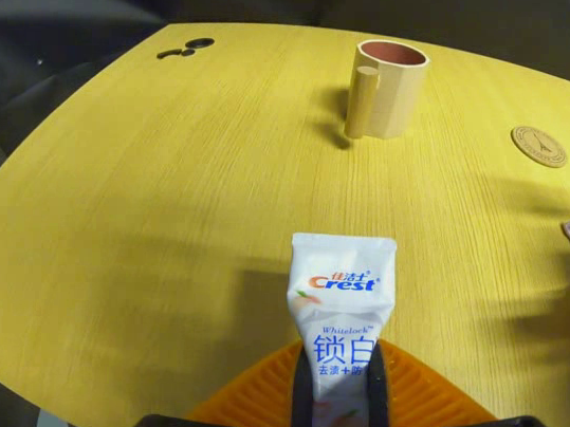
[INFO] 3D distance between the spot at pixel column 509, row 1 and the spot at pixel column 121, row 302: 74 cm
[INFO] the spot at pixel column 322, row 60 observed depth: 47 cm
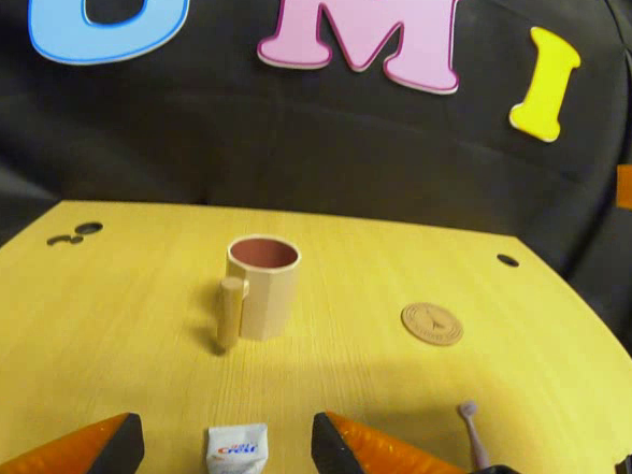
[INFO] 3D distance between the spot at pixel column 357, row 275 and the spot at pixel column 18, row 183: 68 cm
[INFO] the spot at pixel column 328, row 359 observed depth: 34 cm
